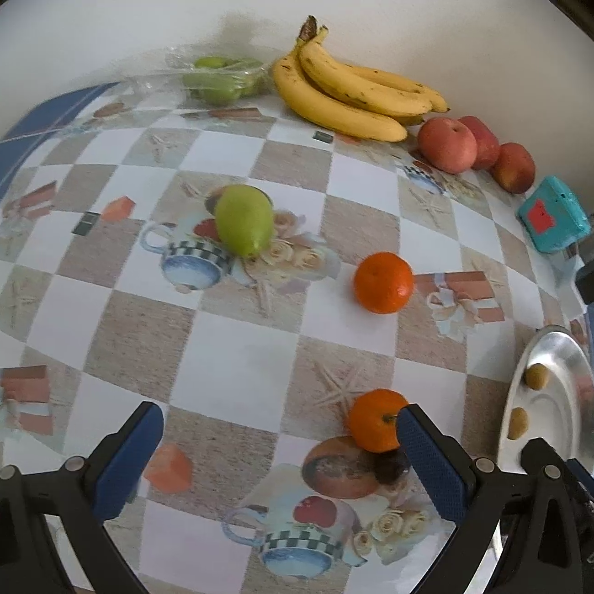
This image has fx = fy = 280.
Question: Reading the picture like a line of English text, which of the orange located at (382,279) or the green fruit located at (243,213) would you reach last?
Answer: the orange

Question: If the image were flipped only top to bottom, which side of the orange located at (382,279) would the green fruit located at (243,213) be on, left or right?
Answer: left

